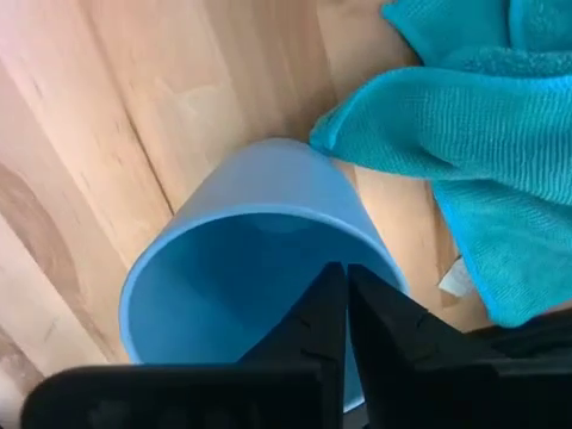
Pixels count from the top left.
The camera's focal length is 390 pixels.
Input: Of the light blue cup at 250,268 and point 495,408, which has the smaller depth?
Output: point 495,408
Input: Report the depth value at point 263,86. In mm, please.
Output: 177 mm
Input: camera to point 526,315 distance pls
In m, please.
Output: 0.219 m
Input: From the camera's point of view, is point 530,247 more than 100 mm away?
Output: yes
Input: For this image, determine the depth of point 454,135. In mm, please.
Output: 150 mm
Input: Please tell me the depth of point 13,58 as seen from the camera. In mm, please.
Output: 176 mm
